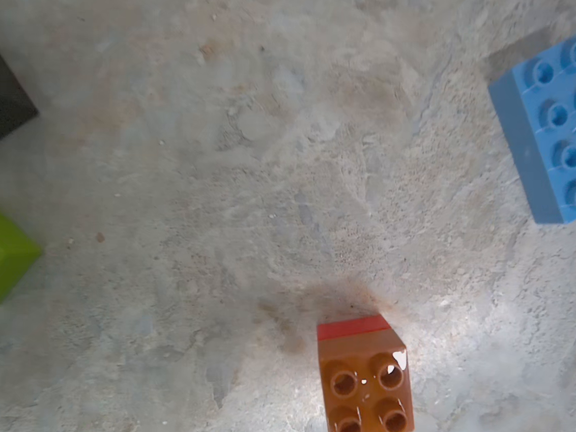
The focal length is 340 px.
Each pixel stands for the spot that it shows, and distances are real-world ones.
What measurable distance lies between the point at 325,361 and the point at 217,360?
0.062m

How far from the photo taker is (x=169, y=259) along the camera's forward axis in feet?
0.504

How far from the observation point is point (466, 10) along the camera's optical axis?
14.6cm

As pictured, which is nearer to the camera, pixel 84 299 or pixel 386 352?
pixel 386 352

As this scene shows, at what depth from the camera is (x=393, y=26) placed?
0.148 meters

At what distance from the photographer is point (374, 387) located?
106mm

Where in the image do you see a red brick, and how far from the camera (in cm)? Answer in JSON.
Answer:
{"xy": [351, 327], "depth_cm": 13.7}

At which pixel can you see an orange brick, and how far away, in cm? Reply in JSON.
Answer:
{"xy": [364, 398], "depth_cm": 10.6}

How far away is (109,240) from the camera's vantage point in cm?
15.6

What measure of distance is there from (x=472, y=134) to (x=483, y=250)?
0.048 metres

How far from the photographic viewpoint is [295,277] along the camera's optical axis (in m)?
0.150

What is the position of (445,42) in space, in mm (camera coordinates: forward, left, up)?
(147, -67, 68)

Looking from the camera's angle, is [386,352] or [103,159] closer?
[386,352]

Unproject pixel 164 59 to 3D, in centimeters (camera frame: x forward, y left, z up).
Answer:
(15.5, 4.7, 5.7)

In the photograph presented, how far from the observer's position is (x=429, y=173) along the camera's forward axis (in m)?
0.146

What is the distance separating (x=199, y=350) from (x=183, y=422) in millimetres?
32

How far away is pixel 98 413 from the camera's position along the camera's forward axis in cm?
15.5

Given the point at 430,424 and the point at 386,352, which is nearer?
the point at 386,352

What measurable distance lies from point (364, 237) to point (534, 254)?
3.15 inches
